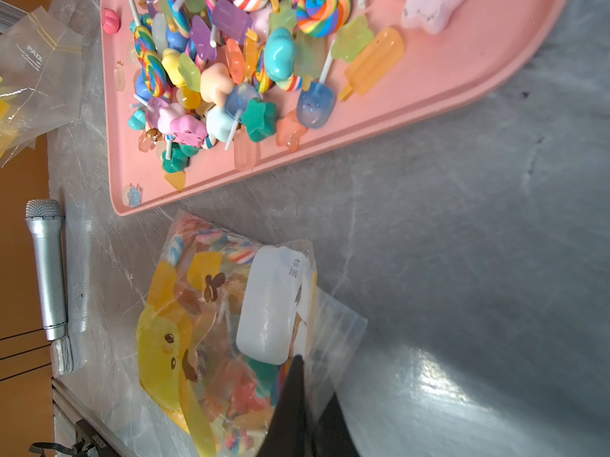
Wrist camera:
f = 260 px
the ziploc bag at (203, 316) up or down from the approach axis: Down.
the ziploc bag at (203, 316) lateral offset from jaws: Left 64 millimeters.
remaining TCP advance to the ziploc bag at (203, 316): 53 millimeters.
